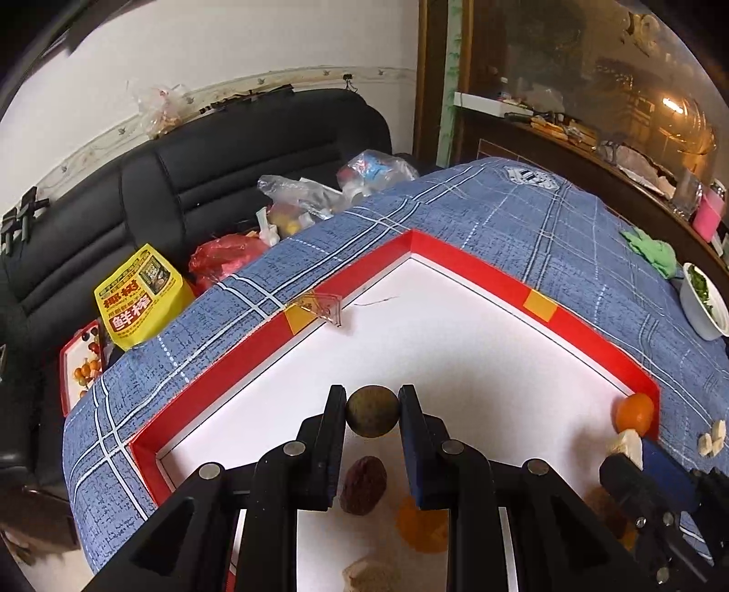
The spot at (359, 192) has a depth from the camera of 78.6 cm.
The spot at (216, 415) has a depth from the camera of 14.5 cm.
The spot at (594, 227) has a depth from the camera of 33.1 cm.
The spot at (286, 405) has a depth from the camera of 15.2 cm.
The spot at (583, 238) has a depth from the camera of 30.5 cm.
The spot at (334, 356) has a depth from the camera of 17.6 cm.
